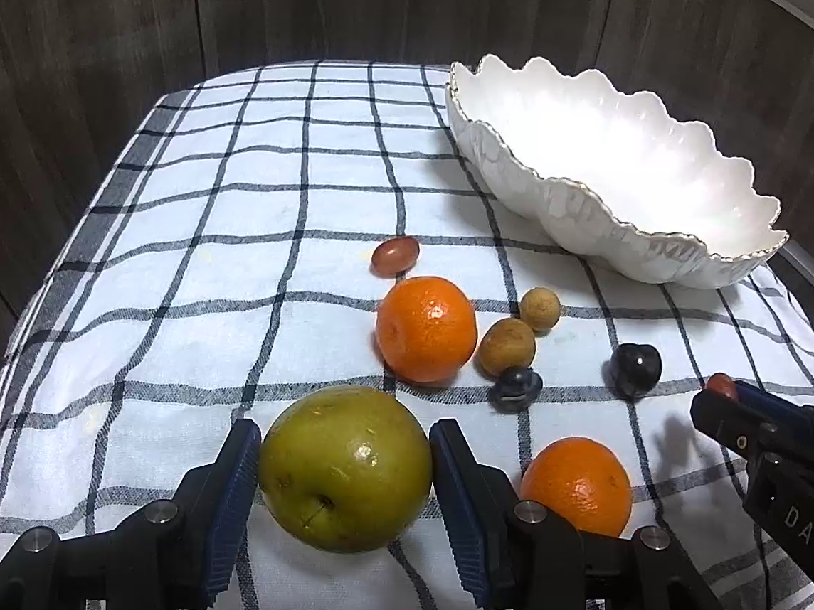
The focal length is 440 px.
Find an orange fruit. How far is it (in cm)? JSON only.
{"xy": [426, 320], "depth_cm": 16.5}
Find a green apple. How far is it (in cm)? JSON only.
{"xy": [347, 458], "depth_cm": 9.7}
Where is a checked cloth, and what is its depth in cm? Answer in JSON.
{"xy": [213, 288], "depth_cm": 22.0}
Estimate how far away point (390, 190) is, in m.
0.285
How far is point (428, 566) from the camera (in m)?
0.135
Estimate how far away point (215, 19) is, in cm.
47.8
